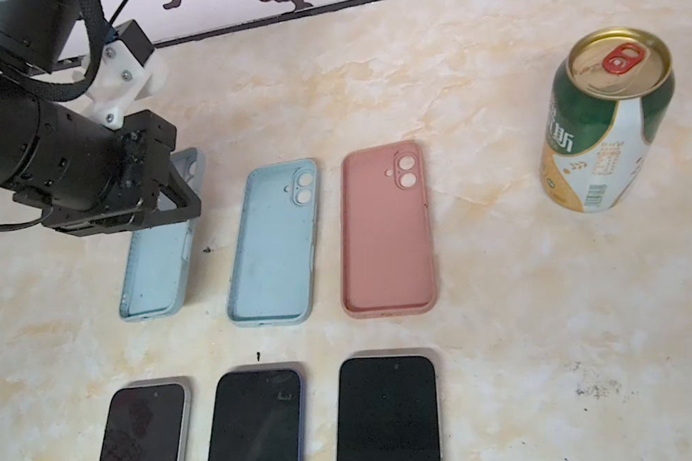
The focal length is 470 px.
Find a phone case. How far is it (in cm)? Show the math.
Pixel: (385, 207)
Endpoints: (379, 146), (390, 314)
Size in pixels = sqrt((390 - 379)^2 + (314 - 146)^2) = 168 px
Actual size: about 15.2 cm
Distance from the camera = focal length * actual size / size in pixels = 470 * 15.2 / 168 = 42.5 cm
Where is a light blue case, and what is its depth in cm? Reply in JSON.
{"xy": [270, 296], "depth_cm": 39.6}
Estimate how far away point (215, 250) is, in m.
0.438
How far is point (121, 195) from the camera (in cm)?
31.2
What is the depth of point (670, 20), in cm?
41.9
